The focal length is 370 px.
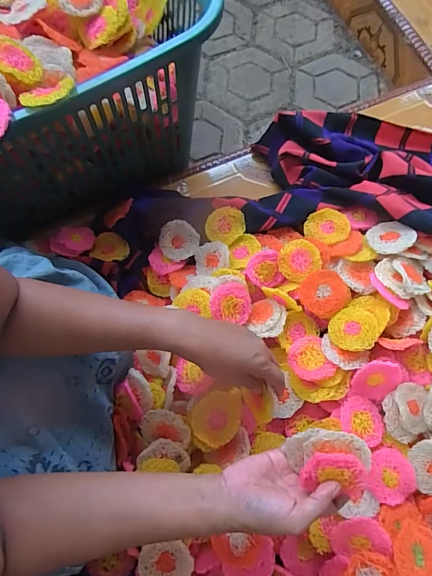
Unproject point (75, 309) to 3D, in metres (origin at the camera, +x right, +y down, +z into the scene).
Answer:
(-0.150, 0.023, 0.396)

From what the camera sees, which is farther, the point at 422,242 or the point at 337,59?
the point at 337,59

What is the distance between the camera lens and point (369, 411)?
0.50 m

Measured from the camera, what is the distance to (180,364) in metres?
0.51

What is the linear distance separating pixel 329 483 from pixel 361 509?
13.6 cm

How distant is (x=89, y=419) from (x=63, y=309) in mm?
154

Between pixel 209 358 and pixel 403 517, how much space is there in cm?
31.2

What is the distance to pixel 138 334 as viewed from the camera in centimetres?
40.0

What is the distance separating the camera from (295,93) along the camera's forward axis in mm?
835

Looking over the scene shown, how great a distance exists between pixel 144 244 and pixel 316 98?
525 mm

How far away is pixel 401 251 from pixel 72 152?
499 mm

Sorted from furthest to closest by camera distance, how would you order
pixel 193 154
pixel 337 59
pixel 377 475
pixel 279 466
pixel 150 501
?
pixel 337 59, pixel 193 154, pixel 377 475, pixel 279 466, pixel 150 501

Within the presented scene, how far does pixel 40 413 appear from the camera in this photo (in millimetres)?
425

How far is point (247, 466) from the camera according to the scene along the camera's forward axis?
397 millimetres

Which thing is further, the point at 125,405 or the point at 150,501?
the point at 125,405

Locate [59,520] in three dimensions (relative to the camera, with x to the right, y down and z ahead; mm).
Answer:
(-146, 217, 346)

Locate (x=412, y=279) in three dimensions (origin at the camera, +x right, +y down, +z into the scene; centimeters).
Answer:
(27.9, -1.2, 53.3)

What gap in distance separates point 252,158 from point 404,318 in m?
0.37

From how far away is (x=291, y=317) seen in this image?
1.810 ft

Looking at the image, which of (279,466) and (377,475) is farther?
(377,475)

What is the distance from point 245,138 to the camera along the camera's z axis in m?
0.80

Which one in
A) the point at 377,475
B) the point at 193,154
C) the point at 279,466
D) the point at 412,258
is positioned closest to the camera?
the point at 279,466

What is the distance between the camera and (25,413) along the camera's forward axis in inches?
16.44
